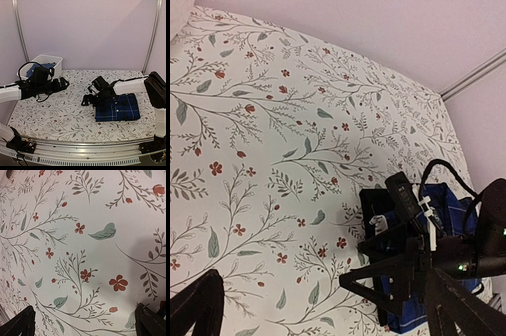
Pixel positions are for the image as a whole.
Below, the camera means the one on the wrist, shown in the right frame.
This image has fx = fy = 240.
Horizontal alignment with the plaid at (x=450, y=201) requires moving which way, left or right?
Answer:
Right
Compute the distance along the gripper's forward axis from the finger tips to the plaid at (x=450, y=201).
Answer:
27.9 centimetres
